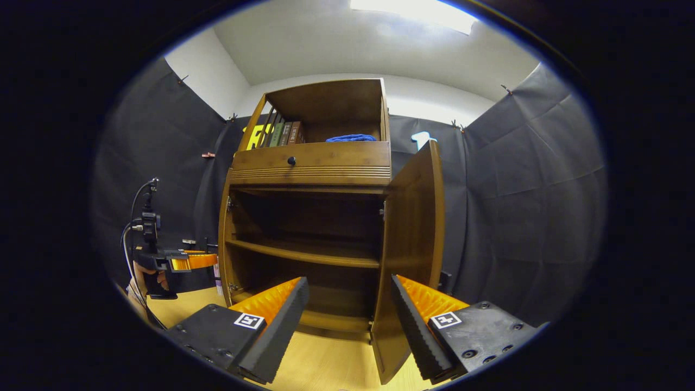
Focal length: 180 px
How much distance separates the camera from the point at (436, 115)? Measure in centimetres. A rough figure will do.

137

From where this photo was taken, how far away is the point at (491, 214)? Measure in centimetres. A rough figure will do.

74

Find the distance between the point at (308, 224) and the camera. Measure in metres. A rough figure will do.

0.85

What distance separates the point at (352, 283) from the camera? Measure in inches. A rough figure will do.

31

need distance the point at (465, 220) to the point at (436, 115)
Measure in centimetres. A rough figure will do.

117

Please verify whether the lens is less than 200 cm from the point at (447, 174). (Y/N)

Y

